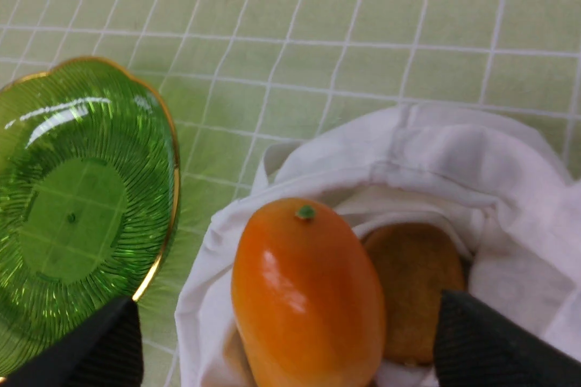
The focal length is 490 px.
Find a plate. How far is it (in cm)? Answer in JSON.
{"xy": [53, 202], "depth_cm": 42.2}
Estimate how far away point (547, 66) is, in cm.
29.9
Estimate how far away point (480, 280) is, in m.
0.234
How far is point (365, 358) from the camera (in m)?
0.179
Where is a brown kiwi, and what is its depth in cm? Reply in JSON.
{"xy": [409, 248], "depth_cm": 23.4}
